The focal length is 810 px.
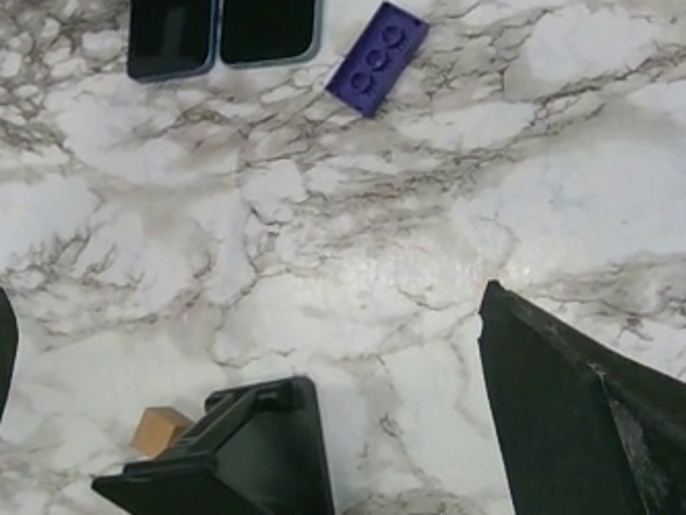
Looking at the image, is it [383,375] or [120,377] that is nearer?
[383,375]

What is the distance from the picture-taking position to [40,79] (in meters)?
0.592

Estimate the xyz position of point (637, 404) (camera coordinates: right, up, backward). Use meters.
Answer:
(0.033, -0.016, -0.095)

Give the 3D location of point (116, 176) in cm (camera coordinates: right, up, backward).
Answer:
(-15.7, 5.6, -55.0)

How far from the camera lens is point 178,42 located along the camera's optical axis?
1.752 feet

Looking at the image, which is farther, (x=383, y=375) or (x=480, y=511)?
(x=383, y=375)

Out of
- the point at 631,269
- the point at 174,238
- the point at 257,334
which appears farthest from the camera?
the point at 174,238

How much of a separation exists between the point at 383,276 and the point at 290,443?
10.8 cm

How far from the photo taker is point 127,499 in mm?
388

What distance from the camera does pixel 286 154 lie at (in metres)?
0.499

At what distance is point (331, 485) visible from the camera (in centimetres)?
46.0

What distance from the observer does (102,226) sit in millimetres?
549

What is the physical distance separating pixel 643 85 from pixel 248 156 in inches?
9.14

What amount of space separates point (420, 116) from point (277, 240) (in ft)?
0.371

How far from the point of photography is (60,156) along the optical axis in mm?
574

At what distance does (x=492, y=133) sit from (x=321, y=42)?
126 mm

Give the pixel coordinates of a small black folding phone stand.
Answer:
(242, 491)

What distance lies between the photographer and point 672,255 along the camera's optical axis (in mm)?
407
